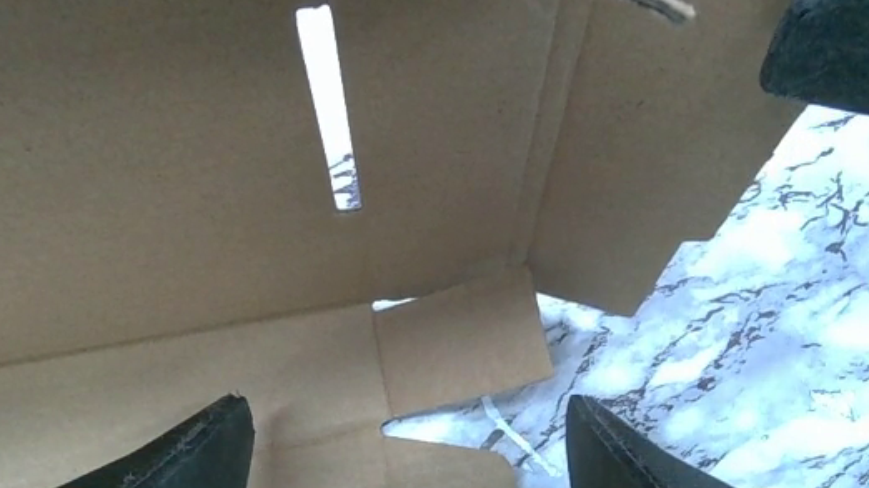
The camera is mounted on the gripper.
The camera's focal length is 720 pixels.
Which side of the box located at (49, 250) would you tap to send it toward the middle of the picture, left or right? Format: JSON Answer: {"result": "left"}
Of left or right, which half of the picture lacks the part of the box located at (49, 250)? Format: JSON Answer: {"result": "right"}
